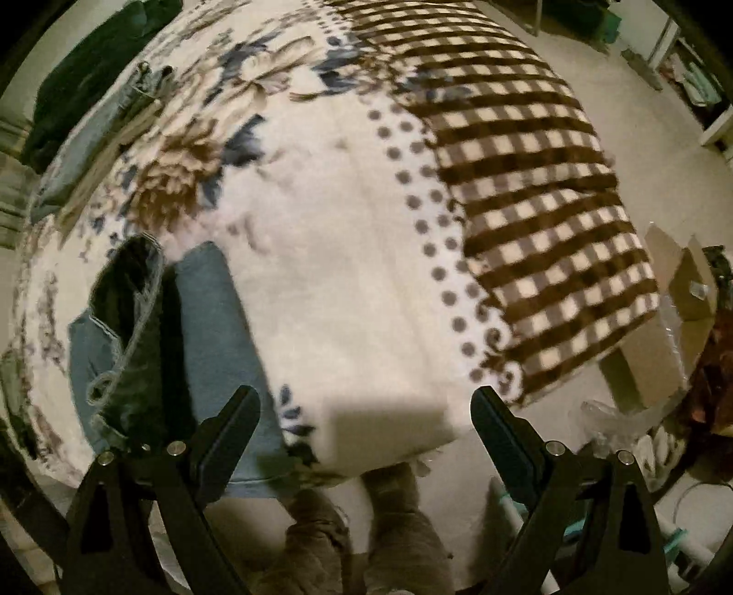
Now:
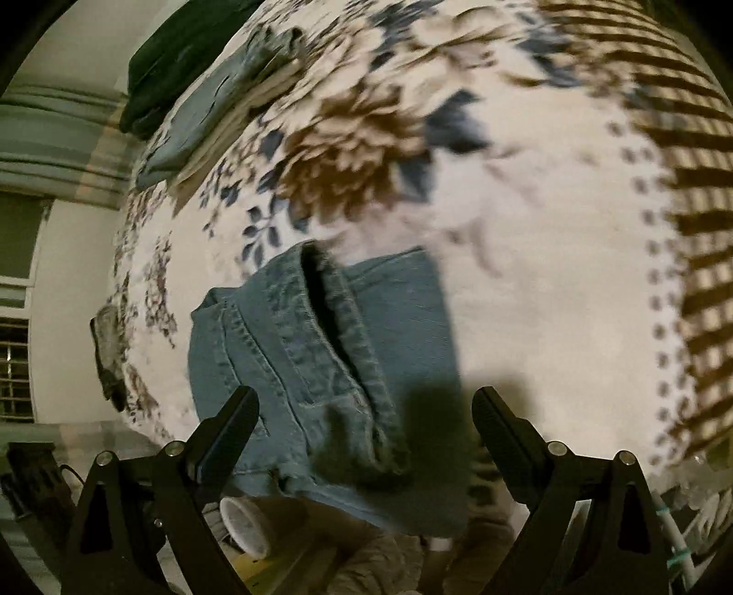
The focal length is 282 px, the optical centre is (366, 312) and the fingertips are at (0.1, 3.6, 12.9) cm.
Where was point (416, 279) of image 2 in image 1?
[206, 267]
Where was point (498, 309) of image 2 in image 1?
[267, 279]
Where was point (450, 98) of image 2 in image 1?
[245, 124]
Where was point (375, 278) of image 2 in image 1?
[180, 272]
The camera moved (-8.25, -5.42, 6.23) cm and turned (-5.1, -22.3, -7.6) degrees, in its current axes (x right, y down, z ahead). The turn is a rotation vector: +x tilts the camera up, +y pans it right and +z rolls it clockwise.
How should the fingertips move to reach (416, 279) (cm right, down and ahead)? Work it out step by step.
In image 1: (206, 267)
Lens distortion: too large to triangulate
Depth ≈ 20.3 cm
Right of the camera = (x - centre x) * depth / focal length = (416 - 366) * 20.3 / 282 = 3.6 cm
Down from the camera = (y - centre y) * depth / focal length = (279 - 312) * 20.3 / 282 = -2.4 cm
From the fingertips = (right, down, depth) - fingertips = (3.6, -2.4, 20.3) - (0.1, 3.6, 12.9) = (3.5, -6.0, 7.4) cm
Between the fingers? no
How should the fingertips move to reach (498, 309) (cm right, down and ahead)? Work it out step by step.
In image 1: (267, 279)
Lens distortion: too large to triangulate
Depth ≈ 18.3 cm
Right of the camera ≈ 9.3 cm
Down from the camera ≈ -0.2 cm
From the fingertips = (right, down, depth) - fingertips = (9.3, -0.2, 18.3) - (0.1, 3.6, 12.9) = (9.2, -3.8, 5.4) cm
Between the fingers? no
